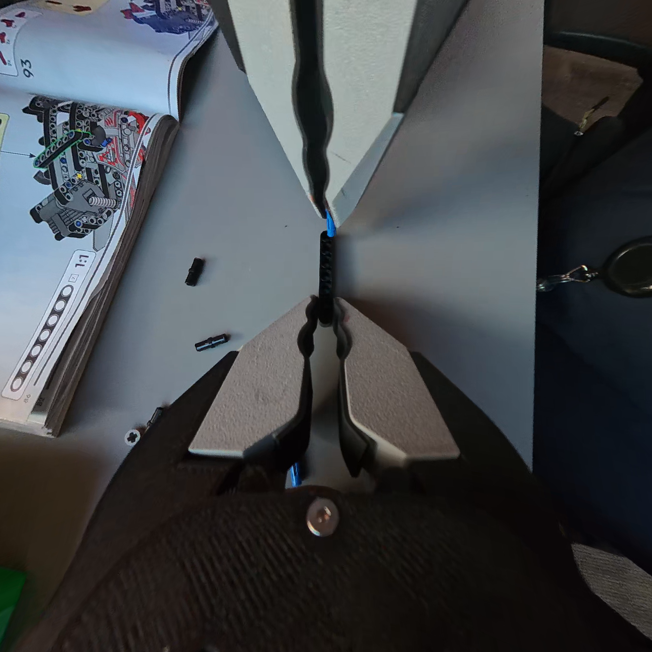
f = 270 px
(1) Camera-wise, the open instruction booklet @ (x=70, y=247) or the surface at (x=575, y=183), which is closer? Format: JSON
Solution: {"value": "open instruction booklet @ (x=70, y=247)"}
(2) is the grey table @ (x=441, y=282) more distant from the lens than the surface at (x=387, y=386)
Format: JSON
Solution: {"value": true}
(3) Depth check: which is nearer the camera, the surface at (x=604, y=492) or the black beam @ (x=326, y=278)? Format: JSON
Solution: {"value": "black beam @ (x=326, y=278)"}
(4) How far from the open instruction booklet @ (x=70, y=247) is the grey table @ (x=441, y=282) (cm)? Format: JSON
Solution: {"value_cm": 20.9}
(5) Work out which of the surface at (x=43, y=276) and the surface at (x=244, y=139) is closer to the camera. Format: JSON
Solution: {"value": "surface at (x=43, y=276)"}
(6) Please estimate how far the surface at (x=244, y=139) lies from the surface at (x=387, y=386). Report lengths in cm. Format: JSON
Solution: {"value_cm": 18.7}
